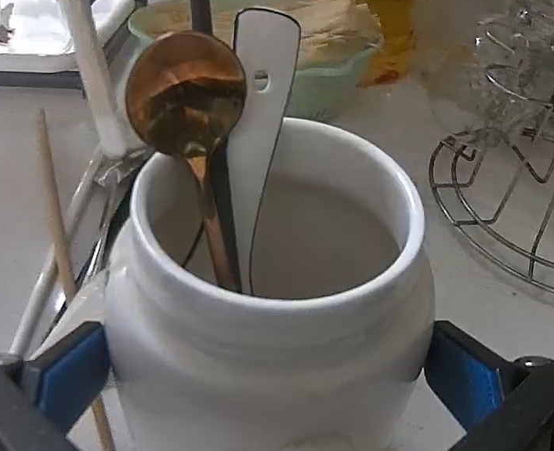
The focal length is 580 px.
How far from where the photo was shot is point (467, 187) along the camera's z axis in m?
0.344

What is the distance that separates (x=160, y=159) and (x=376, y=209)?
0.052 m

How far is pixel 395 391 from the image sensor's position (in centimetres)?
11.5

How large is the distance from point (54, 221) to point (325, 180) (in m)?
0.195

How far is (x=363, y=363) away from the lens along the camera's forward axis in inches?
4.16

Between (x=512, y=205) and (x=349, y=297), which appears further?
(x=512, y=205)

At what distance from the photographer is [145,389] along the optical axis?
0.371ft

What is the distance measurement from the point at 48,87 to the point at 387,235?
33.9cm

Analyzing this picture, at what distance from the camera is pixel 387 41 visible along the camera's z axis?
0.425 meters

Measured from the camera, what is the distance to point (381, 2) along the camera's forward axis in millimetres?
406

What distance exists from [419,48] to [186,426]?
40.0cm

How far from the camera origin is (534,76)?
0.301 metres

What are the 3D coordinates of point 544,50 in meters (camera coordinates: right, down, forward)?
(0.150, -0.096, 0.288)

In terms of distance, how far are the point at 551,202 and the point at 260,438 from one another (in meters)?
0.292

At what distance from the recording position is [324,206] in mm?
145

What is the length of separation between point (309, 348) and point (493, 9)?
37.2cm

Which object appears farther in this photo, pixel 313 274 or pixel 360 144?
pixel 313 274

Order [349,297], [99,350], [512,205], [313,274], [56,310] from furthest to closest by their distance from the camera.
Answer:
[512,205], [56,310], [313,274], [99,350], [349,297]

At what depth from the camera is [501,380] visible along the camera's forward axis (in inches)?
3.75

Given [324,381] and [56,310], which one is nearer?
[324,381]

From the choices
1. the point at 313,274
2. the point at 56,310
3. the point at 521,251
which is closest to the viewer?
the point at 313,274

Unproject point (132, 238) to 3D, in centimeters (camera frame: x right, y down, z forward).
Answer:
(-2.8, 0.3, 10.9)

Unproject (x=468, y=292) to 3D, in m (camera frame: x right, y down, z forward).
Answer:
(0.097, 0.035, 0.280)
